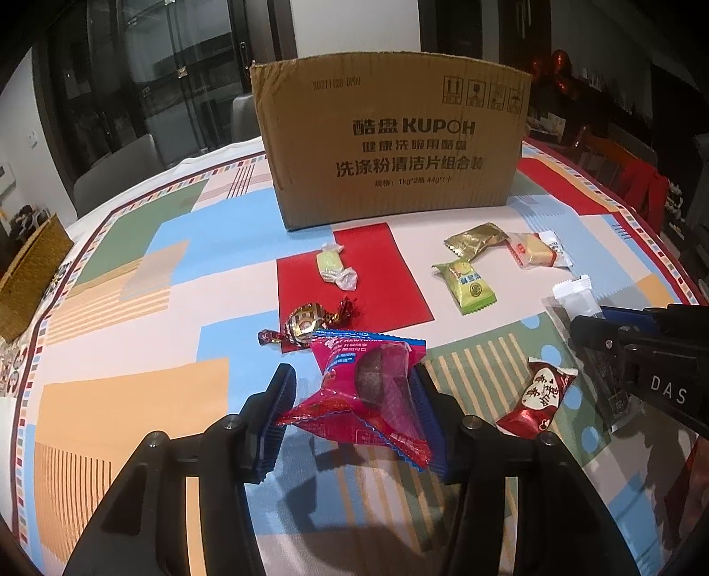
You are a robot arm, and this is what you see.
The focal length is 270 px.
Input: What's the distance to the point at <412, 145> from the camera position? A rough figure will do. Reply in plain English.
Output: From the lens, the point at <412, 145> is about 0.19 m away.
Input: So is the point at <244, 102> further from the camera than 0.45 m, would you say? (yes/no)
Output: Yes.
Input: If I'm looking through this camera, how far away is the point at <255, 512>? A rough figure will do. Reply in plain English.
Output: The point at <255, 512> sits 0.10 m from the camera.
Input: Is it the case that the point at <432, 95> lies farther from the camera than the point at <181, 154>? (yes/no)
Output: No.
